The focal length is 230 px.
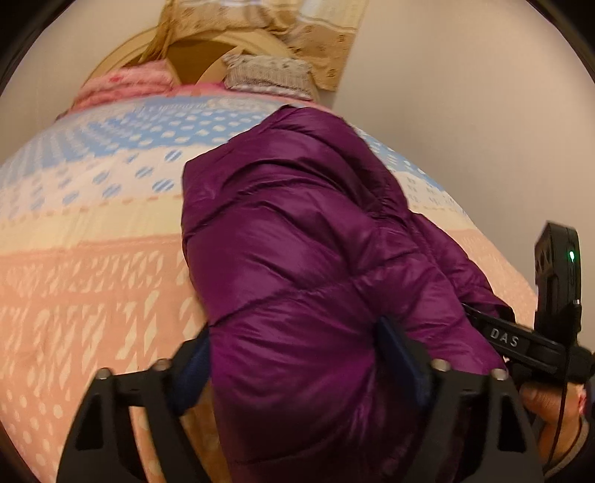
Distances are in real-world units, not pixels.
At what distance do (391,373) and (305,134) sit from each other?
143mm

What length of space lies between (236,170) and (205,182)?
0.025 meters

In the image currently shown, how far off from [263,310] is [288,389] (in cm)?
3.4

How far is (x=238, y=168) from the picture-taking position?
0.416ft

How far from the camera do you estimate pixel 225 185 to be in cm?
12.7

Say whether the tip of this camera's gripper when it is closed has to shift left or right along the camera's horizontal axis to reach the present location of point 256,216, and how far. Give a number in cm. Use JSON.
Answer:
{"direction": "left", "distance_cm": 2.2}

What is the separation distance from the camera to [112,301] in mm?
125

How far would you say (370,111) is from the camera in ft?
5.313

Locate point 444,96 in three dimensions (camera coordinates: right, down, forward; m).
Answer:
(0.960, -1.072, 1.017)

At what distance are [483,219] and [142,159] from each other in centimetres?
150.0

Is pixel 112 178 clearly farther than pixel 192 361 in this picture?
Yes

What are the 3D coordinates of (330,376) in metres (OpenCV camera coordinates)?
(0.012, 0.050, 0.086)

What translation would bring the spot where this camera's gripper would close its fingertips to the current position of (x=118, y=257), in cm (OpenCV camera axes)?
(-15.8, -3.4, 2.2)

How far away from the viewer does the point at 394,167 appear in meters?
0.561

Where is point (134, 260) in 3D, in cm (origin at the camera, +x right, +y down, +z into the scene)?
(-13.9, 0.3, 15.5)

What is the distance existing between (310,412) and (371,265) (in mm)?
77

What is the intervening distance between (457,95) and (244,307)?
168.8 centimetres

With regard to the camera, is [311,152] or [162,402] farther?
[311,152]

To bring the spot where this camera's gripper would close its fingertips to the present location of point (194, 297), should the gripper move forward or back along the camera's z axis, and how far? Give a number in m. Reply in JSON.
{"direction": "forward", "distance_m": 0.022}

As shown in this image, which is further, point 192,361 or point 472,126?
point 472,126

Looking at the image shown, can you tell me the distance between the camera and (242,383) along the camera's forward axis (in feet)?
0.254

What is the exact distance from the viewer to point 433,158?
1.253 metres

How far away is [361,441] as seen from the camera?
0.075m

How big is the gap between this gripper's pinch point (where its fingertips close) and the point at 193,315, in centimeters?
7.4

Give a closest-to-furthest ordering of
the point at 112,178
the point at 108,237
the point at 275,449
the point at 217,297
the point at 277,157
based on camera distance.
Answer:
the point at 275,449, the point at 217,297, the point at 277,157, the point at 108,237, the point at 112,178

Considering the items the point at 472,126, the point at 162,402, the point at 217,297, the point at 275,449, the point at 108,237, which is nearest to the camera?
the point at 162,402

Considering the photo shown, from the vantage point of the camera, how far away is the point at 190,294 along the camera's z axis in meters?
0.152
